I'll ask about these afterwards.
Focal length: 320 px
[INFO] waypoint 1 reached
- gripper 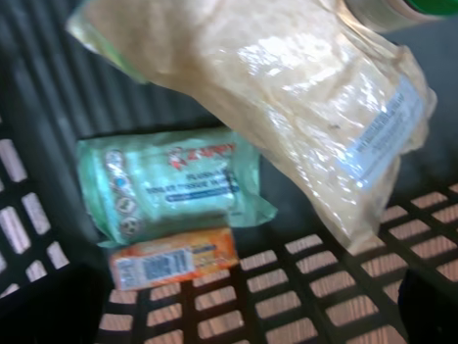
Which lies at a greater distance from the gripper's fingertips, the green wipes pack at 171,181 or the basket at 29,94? basket
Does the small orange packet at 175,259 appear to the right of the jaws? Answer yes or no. No.
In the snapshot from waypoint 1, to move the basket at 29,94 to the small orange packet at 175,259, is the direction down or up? down
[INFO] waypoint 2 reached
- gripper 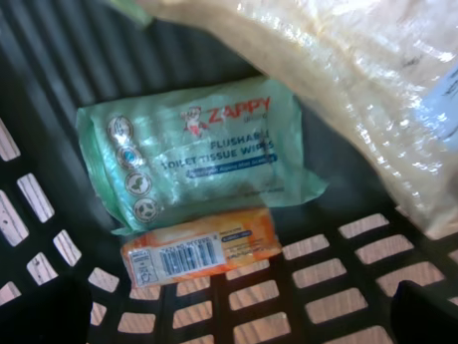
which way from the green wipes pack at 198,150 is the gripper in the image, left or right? right
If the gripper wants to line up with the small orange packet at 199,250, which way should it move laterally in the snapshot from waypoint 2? left
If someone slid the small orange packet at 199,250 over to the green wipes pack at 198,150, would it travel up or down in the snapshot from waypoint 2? up
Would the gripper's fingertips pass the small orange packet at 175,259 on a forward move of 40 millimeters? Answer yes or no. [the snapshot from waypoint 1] No.
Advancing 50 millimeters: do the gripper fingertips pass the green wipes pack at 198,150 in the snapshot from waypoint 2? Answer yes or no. No.
